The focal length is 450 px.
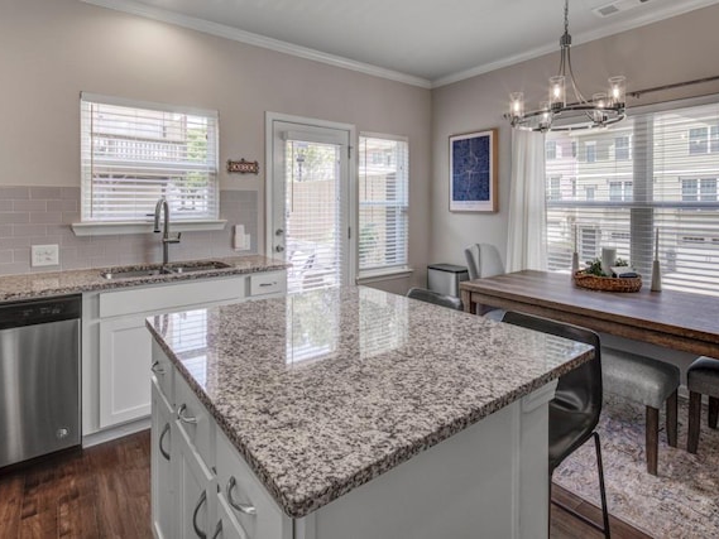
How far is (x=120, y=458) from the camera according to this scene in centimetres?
250

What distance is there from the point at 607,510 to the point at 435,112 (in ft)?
13.4

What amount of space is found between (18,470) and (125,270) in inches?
50.2

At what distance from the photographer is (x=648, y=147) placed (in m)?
3.29

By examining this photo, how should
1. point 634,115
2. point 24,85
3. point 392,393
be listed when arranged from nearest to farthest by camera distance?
point 392,393 < point 24,85 < point 634,115

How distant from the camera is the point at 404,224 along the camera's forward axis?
4842 millimetres

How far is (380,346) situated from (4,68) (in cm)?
286

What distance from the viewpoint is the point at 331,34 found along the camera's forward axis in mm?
3597

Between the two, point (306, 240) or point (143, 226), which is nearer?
point (143, 226)

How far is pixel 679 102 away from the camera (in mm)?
3108

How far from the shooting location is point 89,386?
254 cm

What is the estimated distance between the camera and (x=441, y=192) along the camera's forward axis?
4931 millimetres

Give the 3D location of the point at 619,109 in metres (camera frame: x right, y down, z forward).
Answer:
(1.43, -0.88, 2.46)

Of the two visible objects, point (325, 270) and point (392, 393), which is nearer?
point (392, 393)

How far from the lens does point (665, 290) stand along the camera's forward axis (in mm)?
2967

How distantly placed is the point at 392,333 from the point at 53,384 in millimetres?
1973

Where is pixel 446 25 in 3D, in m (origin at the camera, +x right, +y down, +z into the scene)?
(0.67, -1.86, 3.44)

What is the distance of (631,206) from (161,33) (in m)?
3.66

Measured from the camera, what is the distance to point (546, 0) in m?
3.00

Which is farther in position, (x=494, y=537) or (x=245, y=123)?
(x=245, y=123)

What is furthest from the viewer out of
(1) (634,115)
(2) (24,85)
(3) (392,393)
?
(1) (634,115)

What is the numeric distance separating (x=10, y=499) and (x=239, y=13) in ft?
10.4

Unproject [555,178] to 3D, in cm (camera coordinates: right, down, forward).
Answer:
(169, -78, 387)
